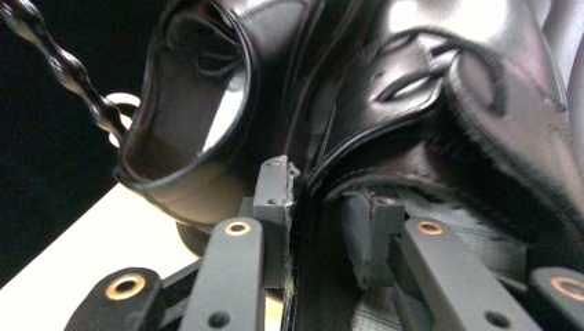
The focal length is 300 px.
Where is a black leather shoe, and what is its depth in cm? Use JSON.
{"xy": [210, 77], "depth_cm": 20.6}
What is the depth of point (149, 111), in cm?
17.8
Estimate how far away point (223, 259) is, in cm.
6.3
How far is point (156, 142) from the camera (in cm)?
17.8
